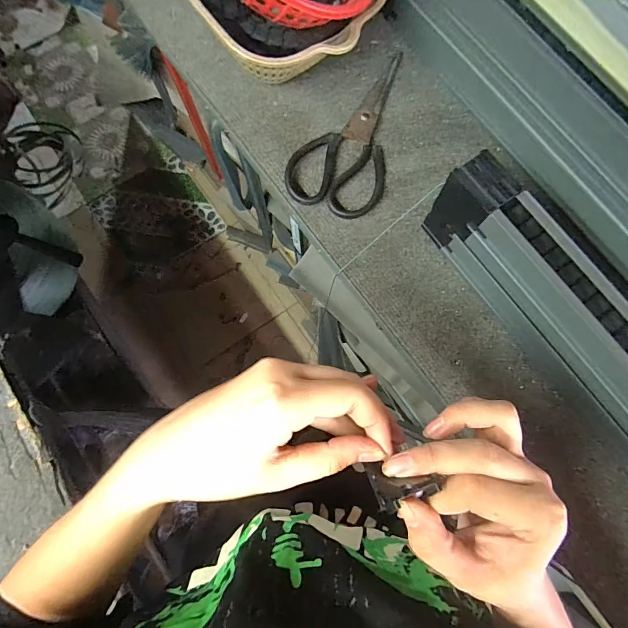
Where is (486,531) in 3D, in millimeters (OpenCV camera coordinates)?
(92, 117, 205)

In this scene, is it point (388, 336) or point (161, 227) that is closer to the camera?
point (388, 336)

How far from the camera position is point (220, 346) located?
59.21 inches

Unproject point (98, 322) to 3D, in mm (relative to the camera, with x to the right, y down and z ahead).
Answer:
(-774, 31, 1378)

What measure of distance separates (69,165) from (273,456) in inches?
78.36

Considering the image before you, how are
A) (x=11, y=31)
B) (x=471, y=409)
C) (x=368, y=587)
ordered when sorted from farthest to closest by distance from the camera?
(x=11, y=31)
(x=368, y=587)
(x=471, y=409)

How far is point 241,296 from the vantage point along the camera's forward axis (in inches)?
61.01

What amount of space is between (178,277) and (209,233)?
0.23 metres

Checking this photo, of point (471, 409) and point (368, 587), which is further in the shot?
point (368, 587)

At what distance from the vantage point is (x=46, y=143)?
1.73 metres

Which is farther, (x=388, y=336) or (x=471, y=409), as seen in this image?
(x=388, y=336)

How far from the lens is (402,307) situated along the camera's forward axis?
383 millimetres

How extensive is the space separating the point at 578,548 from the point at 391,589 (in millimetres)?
220

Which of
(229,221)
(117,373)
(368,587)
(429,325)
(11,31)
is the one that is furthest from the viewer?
(11,31)

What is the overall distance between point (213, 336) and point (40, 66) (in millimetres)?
1688

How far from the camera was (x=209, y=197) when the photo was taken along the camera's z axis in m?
1.64

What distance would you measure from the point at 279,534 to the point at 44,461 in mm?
350

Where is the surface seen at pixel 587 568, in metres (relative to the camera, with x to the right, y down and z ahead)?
(0.243, 0.226, 0.339)

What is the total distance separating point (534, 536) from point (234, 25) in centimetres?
50.0

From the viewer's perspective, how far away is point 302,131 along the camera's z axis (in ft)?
1.42

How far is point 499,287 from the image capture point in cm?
35.3

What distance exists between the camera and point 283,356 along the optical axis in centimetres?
149.1

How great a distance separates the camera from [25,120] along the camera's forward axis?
1.83m
